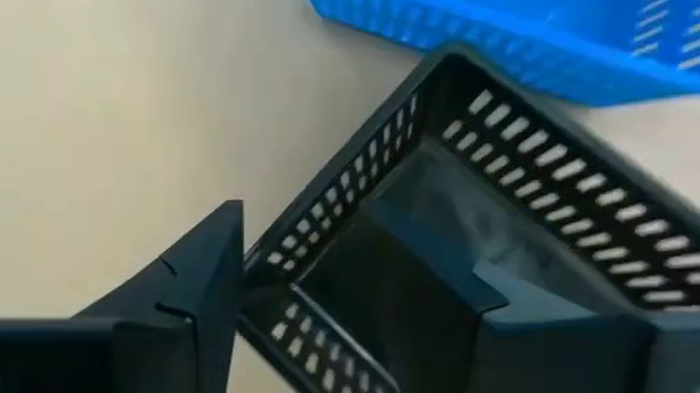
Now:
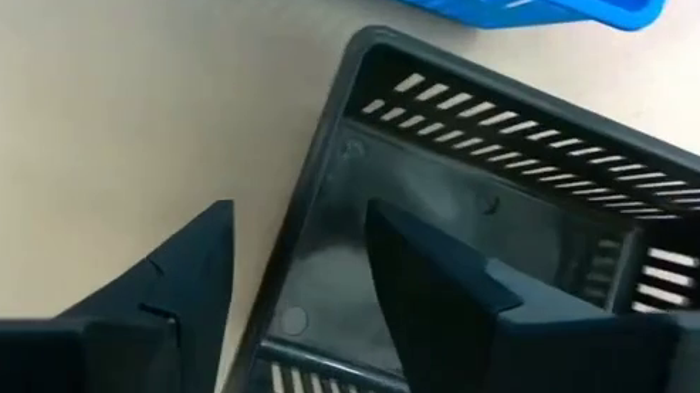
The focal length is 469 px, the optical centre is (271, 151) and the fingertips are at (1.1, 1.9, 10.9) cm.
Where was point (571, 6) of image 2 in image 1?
[671, 80]
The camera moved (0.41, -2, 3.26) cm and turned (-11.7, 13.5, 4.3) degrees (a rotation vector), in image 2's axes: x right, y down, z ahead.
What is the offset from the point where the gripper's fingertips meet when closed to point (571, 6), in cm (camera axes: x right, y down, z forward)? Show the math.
Same point in image 1: (671, 80)
Lens distortion: small
Corrected for the turn = (671, 80) rotated by (11.7, -13.5, -4.3) degrees = (516, -28)
Disparity in x = 516 - 571 = -55 px
Pixels from centre = 516 - 271 = 245 px
Depth = (focal length * move right - pixels from centre * move ahead) / disparity = (469 * 0.41 - 245 * 3.26) / (-55) = (192.29 - 798.7) / (-55) = -606.41 / (-55) = 11.0 cm
Right of the camera = (x - centre x) * depth / focal length = (571 - 271) * 11.0 / 469 = 7.0 cm
Down from the camera = (y - centre y) * depth / focal length = (6 - 151) * 11.0 / 469 = -3.4 cm
Offset = (right, down, depth) - fingertips = (7.0, -3.4, 11.0) - (1.1, 1.9, 10.9) = (5.9, -5.3, 0.1) cm
Between the fingers? no
